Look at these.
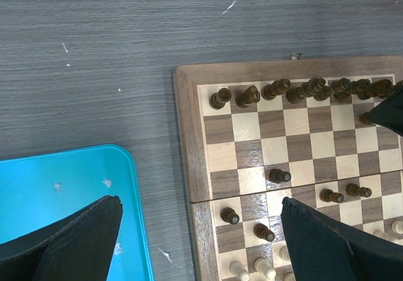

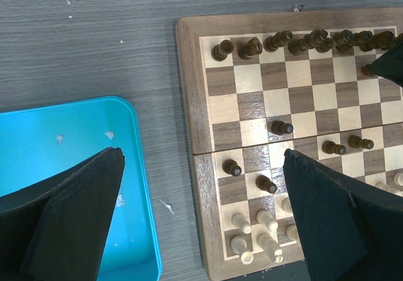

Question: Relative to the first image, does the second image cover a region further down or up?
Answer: down

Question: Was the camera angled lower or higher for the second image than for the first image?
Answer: lower

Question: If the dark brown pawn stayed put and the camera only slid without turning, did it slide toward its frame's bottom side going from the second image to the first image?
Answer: no

